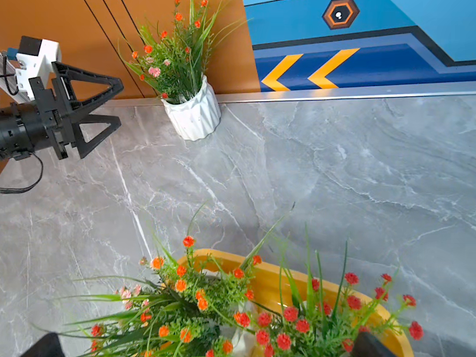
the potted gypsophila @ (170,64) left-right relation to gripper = Left.
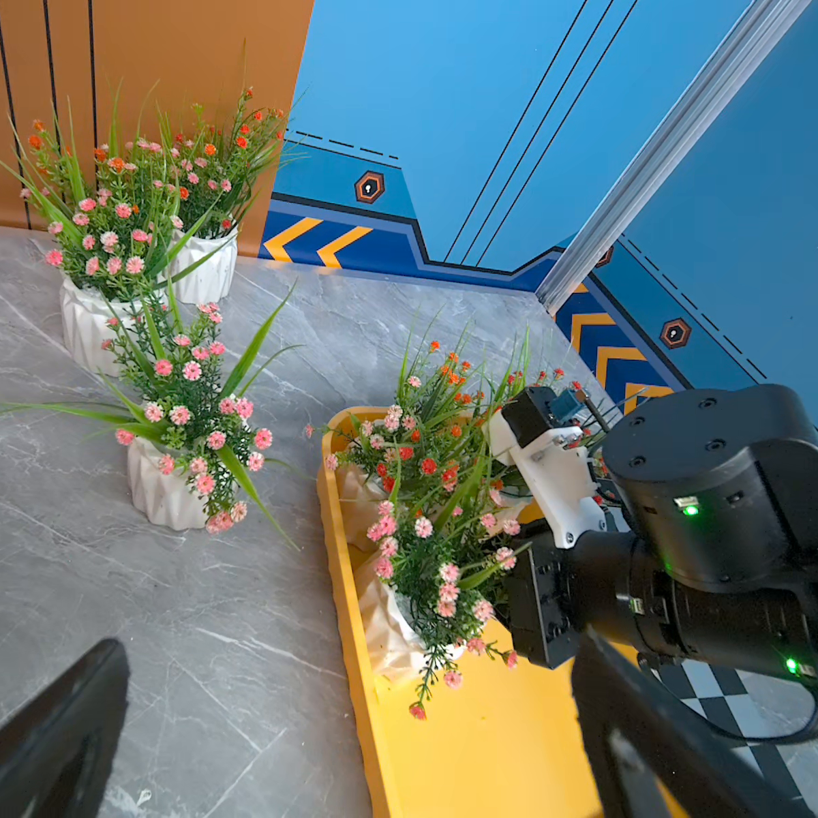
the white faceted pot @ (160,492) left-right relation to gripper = Left.
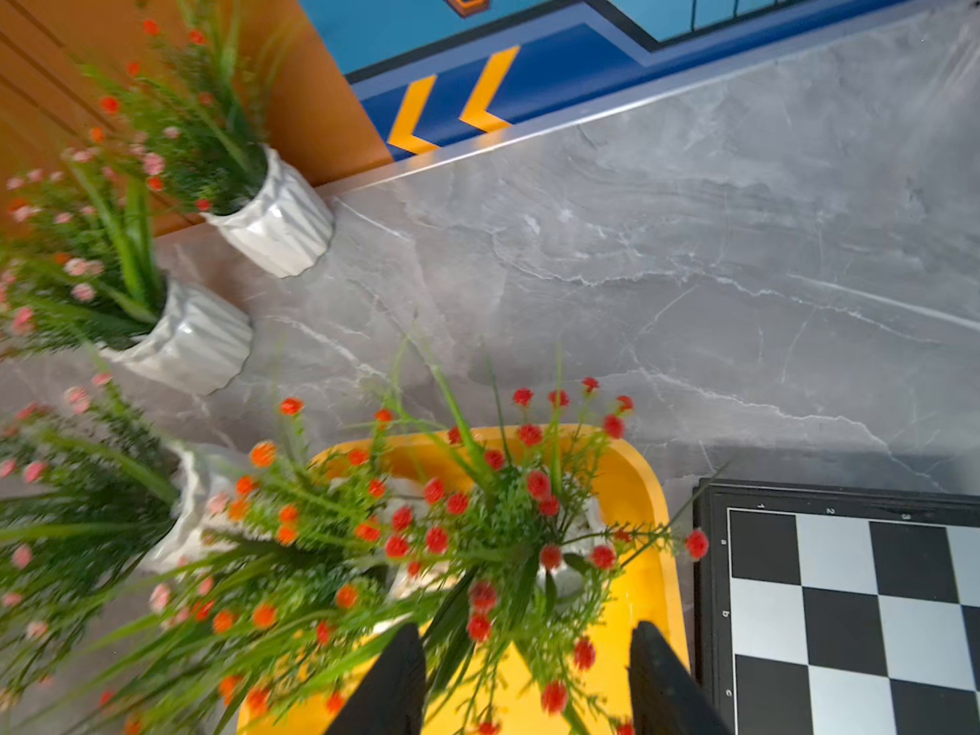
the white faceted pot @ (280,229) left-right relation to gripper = Left.
